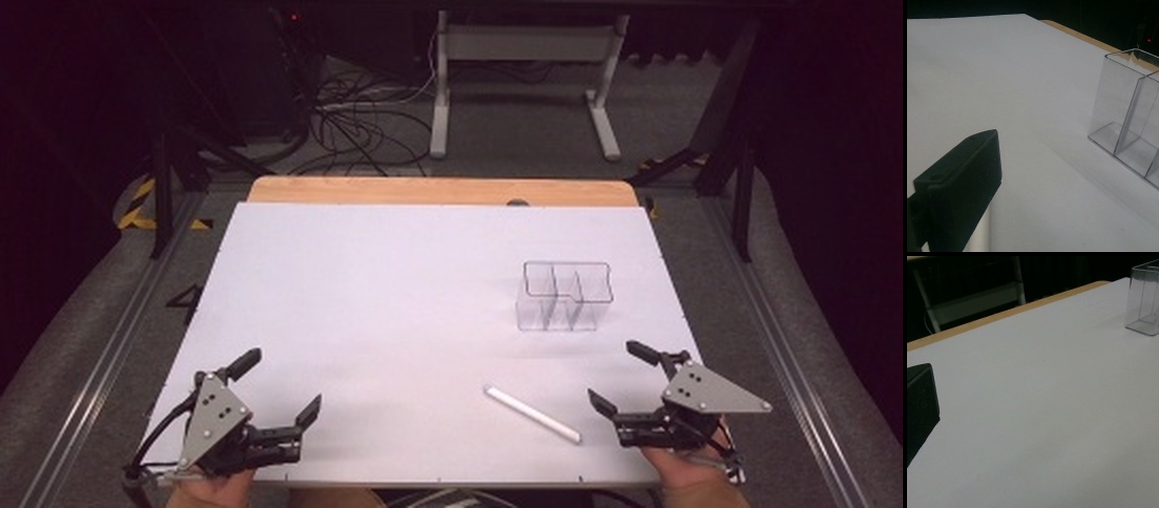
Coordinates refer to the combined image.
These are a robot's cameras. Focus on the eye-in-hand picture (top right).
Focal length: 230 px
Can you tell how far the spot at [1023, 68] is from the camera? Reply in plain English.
That's 420 millimetres.

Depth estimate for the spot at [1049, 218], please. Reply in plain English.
187 millimetres from the camera.

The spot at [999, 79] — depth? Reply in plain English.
Around 380 millimetres.

